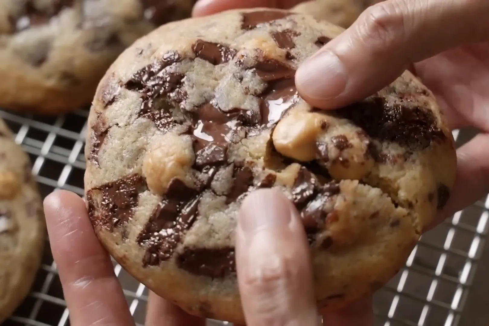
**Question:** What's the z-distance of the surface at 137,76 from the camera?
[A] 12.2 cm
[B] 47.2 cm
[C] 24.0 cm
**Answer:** C

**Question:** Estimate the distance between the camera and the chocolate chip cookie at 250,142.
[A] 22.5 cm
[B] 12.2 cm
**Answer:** A

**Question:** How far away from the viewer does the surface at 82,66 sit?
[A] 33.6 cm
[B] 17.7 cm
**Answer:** A

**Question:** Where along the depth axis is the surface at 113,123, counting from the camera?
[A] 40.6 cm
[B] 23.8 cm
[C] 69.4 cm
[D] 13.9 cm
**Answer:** B

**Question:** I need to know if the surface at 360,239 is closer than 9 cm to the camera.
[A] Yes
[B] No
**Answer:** B

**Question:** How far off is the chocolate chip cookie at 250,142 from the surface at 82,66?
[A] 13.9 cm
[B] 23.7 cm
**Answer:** A

